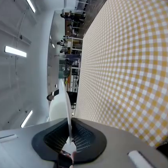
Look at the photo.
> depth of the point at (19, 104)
Looks like 1.96 m.
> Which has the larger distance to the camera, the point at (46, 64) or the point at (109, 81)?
My answer is the point at (46, 64).
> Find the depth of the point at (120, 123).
It's 0.16 m away.
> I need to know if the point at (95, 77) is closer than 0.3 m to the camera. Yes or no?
no
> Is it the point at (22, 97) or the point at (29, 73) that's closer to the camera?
It's the point at (22, 97).
